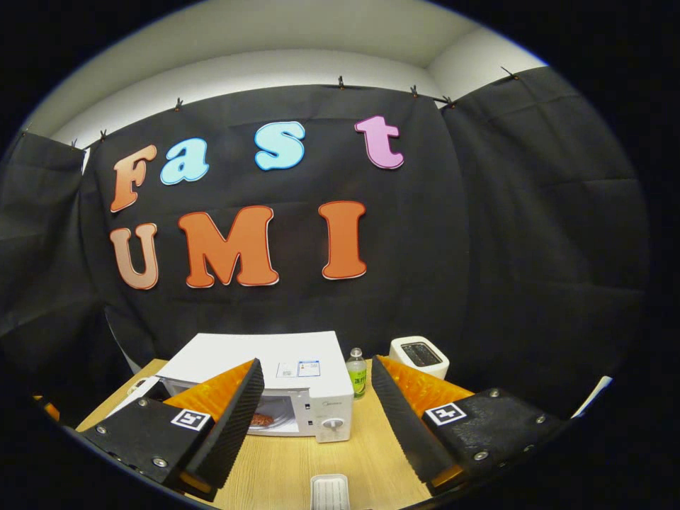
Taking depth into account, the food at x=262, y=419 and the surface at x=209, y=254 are 24.8 inches apart.
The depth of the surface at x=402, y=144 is 32.3 inches.
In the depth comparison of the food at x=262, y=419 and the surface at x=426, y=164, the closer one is the food at x=262, y=419.
